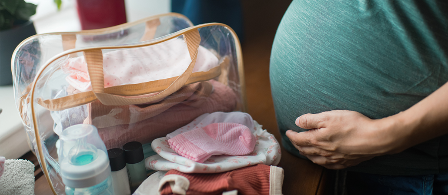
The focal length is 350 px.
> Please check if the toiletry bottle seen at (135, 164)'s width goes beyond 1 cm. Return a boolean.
True
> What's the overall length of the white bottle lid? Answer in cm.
5.4
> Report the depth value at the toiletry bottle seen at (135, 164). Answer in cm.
45.1
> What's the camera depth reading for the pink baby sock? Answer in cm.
47.3
